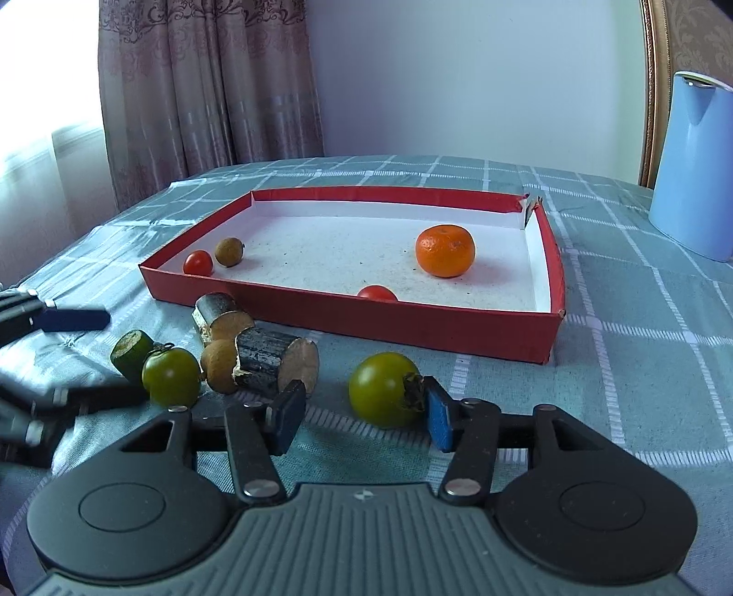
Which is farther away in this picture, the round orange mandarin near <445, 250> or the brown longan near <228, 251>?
The brown longan
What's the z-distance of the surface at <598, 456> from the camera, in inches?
2.2 inches
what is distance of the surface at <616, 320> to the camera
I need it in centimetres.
19.4 centimetres
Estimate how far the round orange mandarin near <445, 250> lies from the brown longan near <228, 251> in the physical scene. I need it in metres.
0.186 metres
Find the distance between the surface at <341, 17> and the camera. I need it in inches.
38.0 inches
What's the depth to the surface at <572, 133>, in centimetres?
80.8 centimetres
